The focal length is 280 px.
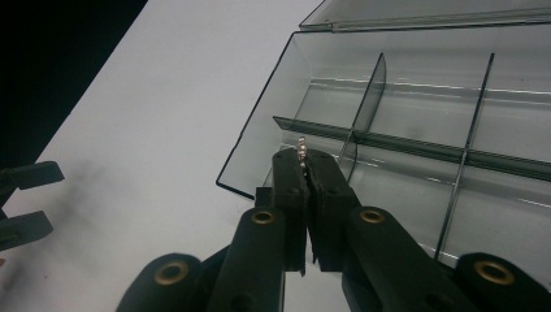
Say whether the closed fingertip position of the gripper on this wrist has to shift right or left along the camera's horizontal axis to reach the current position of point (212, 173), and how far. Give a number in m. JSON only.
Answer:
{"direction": "left", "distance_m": 0.062}

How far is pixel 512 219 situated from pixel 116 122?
395 millimetres

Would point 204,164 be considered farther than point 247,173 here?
Yes

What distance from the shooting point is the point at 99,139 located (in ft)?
1.18

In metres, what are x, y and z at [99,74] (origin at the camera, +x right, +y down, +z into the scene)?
(-0.282, -0.130, 0.450)

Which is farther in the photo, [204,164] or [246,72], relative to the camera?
[246,72]

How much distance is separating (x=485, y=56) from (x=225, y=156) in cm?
19.5

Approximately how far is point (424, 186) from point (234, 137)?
15.4 cm

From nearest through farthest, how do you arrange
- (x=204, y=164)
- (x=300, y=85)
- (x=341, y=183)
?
1. (x=341, y=183)
2. (x=300, y=85)
3. (x=204, y=164)

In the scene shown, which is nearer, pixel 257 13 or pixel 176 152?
pixel 176 152

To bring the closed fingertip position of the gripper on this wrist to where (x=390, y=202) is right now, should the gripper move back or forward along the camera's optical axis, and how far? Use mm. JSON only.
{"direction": "forward", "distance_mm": 51}

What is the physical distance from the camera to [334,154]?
0.19 metres

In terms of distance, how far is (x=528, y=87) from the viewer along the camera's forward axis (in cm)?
15.6

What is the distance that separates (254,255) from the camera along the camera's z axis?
0.191ft

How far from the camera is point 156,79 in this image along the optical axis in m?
0.36

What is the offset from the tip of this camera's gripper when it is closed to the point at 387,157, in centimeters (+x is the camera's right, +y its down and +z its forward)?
(6.1, -0.5, 6.1)

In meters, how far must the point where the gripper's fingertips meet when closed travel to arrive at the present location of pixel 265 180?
0.10

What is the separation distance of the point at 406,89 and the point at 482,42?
48 millimetres

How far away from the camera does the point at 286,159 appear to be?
0.345ft

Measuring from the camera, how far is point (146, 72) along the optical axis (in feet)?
1.25

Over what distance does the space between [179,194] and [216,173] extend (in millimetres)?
40

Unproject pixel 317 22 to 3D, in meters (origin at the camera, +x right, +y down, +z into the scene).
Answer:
(0.032, -0.098, 0.208)

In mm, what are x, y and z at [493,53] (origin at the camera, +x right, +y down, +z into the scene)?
(126, -59, 162)

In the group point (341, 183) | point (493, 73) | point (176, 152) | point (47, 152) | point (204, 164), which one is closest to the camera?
point (341, 183)

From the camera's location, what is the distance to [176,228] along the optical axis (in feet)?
0.77

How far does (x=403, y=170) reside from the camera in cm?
16.7

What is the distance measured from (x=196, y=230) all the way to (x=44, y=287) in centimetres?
19.2
